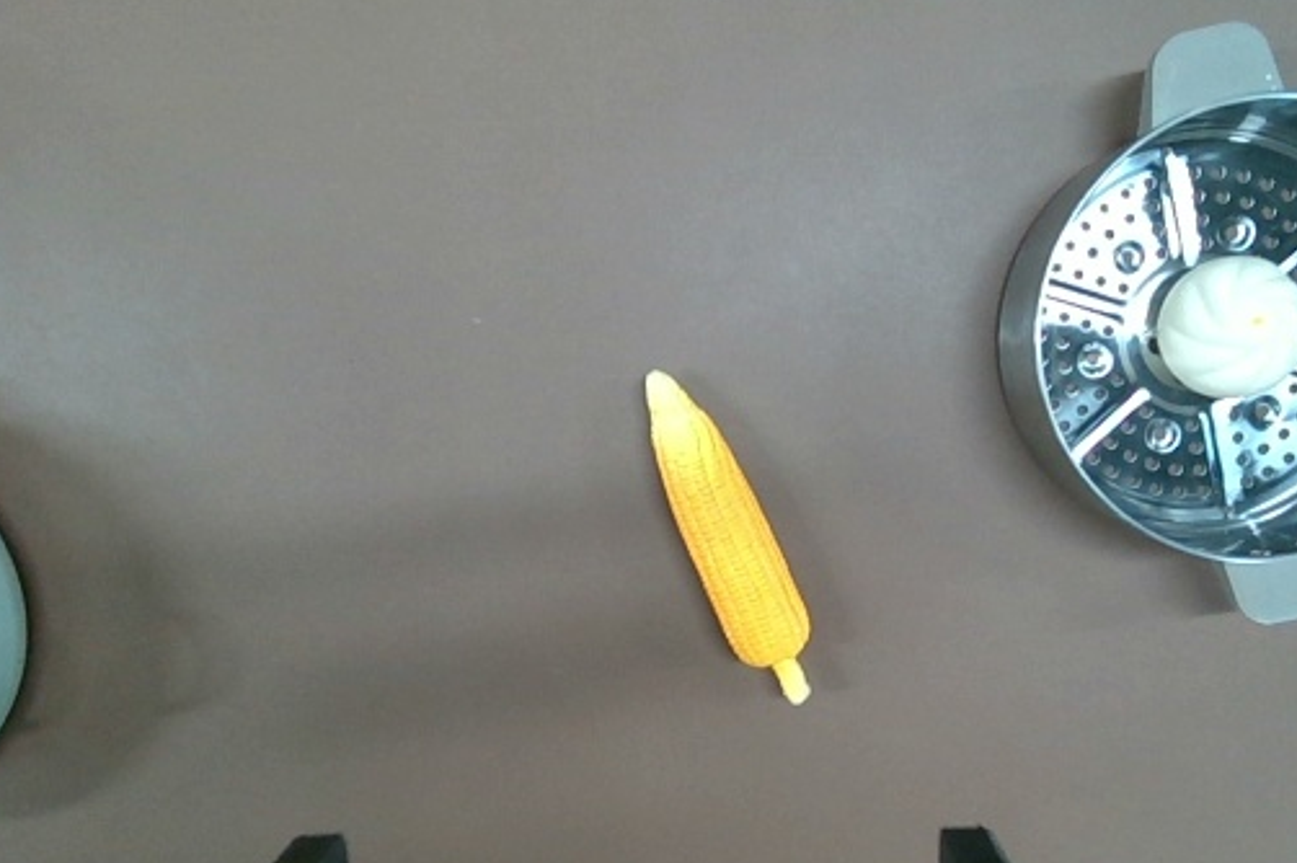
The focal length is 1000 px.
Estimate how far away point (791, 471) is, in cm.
59.8
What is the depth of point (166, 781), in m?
0.636
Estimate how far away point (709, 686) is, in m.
0.617
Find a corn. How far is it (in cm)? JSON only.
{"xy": [727, 536], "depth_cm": 56.7}
